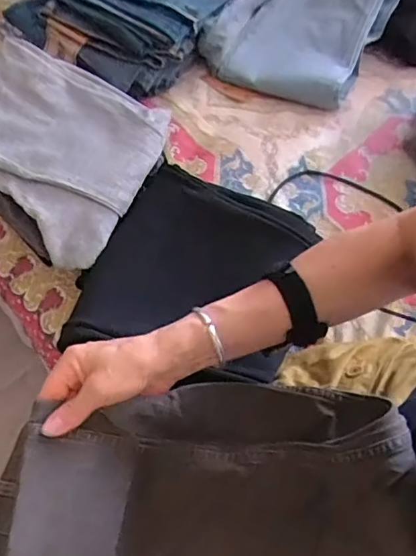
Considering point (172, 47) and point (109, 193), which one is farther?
point (172, 47)

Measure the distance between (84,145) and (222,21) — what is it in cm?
31.6

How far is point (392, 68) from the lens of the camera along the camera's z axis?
0.832 m

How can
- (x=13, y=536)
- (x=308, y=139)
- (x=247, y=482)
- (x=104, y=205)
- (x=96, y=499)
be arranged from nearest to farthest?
1. (x=13, y=536)
2. (x=96, y=499)
3. (x=247, y=482)
4. (x=104, y=205)
5. (x=308, y=139)

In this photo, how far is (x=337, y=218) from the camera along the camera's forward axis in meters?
0.719

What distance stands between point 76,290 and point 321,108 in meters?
0.460

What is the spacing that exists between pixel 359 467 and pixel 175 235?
0.345 m

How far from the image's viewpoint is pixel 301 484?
1.411 feet

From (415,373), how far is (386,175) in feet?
1.102

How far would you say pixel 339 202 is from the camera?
731 mm

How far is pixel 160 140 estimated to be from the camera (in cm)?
64.7

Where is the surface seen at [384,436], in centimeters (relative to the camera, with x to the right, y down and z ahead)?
(13.3, 12.0, 38.4)

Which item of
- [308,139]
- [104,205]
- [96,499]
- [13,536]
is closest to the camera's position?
[13,536]

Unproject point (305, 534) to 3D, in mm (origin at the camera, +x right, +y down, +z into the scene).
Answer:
(81, 212, 417)

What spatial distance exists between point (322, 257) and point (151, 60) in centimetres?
50.0

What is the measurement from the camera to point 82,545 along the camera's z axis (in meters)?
0.388

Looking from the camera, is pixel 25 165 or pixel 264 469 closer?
pixel 264 469

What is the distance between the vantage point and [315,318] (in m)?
0.436

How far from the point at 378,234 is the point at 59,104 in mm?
445

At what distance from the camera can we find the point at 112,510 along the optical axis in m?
0.411

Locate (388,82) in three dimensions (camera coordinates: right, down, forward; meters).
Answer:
(0.283, -0.305, 0.823)

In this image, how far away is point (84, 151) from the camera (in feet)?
2.037

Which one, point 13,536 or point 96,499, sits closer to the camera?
point 13,536
